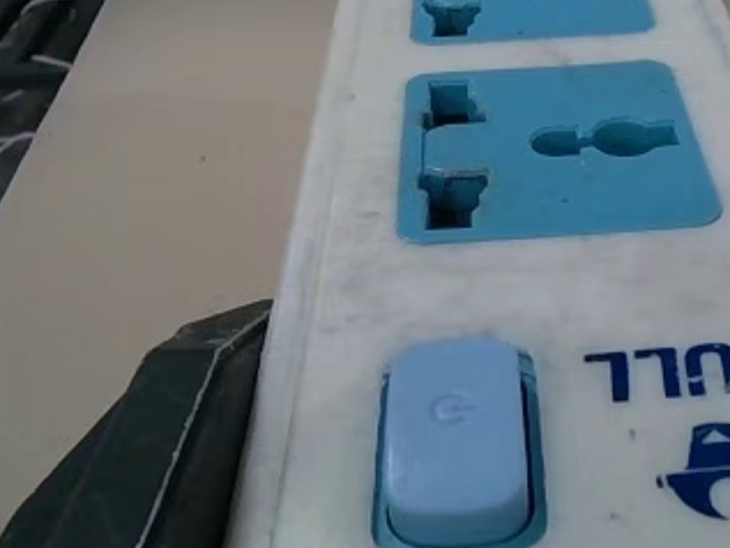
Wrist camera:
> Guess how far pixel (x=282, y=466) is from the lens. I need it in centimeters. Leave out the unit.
7.1
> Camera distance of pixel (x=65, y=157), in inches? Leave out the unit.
8.4
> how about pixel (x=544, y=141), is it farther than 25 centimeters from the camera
no
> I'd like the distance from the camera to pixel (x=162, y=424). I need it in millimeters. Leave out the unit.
71
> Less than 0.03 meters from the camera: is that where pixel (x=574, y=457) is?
no
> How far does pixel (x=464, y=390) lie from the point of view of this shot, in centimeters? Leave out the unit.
6.9
